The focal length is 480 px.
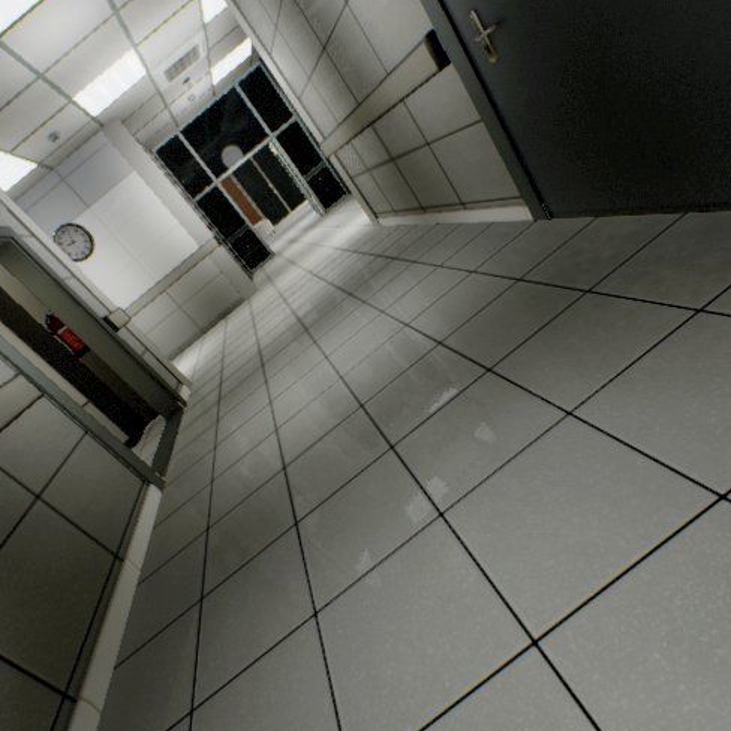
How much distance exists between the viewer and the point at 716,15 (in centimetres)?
145

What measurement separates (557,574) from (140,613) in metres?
1.91

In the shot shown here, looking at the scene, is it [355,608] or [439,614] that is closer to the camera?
[439,614]

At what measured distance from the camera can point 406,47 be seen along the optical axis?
2.93 metres

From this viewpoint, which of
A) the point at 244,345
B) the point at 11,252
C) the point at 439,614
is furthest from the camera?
the point at 244,345

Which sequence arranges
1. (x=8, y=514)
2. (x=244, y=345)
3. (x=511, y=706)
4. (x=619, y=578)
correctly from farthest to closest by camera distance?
(x=244, y=345)
(x=8, y=514)
(x=619, y=578)
(x=511, y=706)

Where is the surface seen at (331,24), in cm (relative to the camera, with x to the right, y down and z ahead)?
(-25, -240, 355)

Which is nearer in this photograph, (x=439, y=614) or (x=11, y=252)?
(x=439, y=614)

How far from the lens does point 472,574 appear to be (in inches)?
48.4

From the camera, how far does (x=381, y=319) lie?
128 inches

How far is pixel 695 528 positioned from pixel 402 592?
0.73 meters

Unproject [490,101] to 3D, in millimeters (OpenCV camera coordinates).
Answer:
(635, -1341, 2564)

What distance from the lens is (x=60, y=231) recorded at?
7.48 m

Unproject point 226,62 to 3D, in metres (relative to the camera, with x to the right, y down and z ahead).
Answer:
(-2.54, -5.49, 8.99)

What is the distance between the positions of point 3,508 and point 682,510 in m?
2.48

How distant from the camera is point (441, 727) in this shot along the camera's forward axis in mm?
974

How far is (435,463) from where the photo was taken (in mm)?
1687

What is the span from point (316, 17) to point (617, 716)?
4331mm

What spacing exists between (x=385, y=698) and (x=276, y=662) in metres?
0.44

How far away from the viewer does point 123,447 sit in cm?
319

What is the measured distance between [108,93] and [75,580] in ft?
21.9

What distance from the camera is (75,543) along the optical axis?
7.29 ft

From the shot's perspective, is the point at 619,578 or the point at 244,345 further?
the point at 244,345
